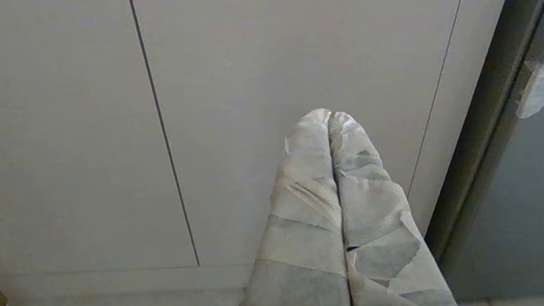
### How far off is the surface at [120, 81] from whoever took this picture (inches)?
27.3

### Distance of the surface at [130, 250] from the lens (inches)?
40.3

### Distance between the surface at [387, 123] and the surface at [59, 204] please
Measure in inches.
26.7

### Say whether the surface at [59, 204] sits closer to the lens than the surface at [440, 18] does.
No.

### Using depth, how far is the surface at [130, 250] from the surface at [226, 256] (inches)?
8.9

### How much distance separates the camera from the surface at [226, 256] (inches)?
41.5

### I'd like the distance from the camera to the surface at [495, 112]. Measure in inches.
28.7

